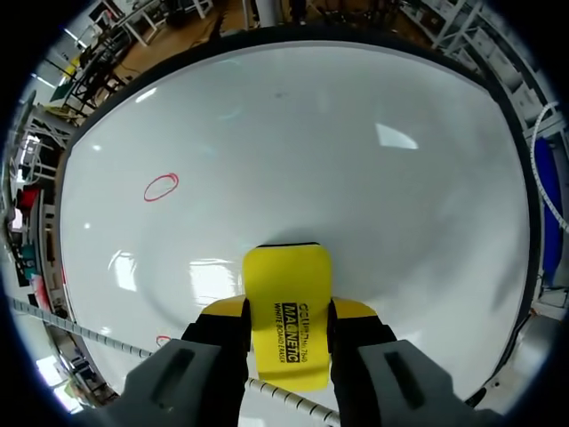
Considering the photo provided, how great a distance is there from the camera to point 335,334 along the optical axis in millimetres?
65

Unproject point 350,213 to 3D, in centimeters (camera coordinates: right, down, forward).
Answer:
(4.2, -0.3, 12.5)

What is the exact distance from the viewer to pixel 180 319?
0.420 ft

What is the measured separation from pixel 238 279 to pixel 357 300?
0.088 m

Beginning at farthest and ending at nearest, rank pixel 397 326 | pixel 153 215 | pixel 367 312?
1. pixel 153 215
2. pixel 397 326
3. pixel 367 312

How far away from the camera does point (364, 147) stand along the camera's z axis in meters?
0.127

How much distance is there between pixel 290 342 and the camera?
8.7 cm

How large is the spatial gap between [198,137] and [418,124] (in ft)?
0.642

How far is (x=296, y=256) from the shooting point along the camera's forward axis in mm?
94

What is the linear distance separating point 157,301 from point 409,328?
226mm

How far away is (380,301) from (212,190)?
152 millimetres

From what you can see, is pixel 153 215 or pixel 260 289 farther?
pixel 153 215

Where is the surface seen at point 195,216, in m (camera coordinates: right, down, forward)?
(-0.073, -0.001, 0.133)

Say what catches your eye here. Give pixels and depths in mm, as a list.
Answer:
- yellow eraser (287, 275): 93 mm

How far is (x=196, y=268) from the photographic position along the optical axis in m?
0.130

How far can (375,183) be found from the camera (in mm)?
124

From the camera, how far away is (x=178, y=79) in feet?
0.482

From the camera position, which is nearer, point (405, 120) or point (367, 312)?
point (367, 312)
